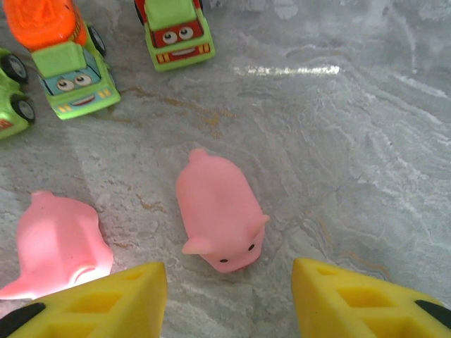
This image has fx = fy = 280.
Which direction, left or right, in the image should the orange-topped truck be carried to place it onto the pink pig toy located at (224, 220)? right
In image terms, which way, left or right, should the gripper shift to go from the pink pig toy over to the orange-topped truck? left
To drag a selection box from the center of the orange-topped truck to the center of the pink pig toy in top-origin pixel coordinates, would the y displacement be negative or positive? positive
